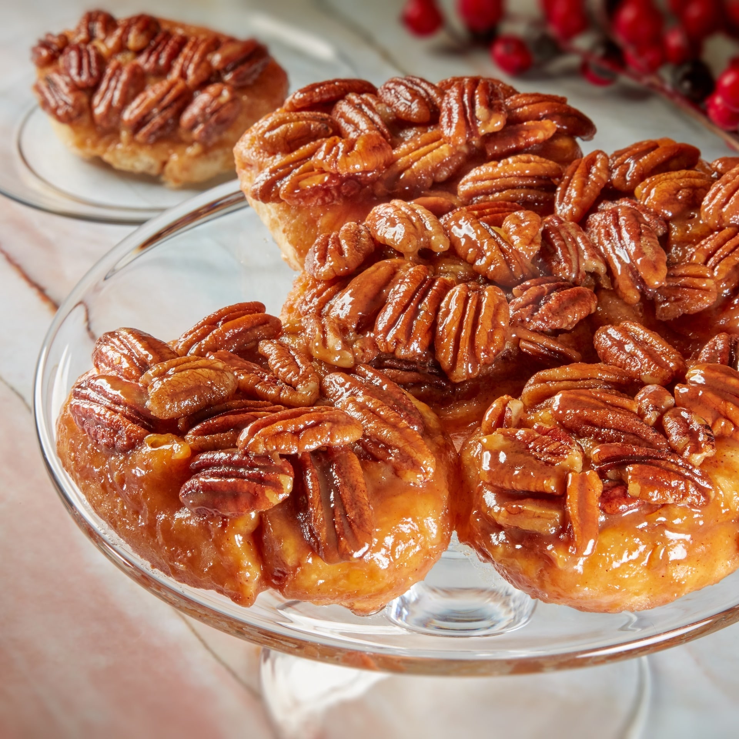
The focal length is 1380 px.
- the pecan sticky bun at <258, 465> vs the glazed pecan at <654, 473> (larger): The pecan sticky bun.
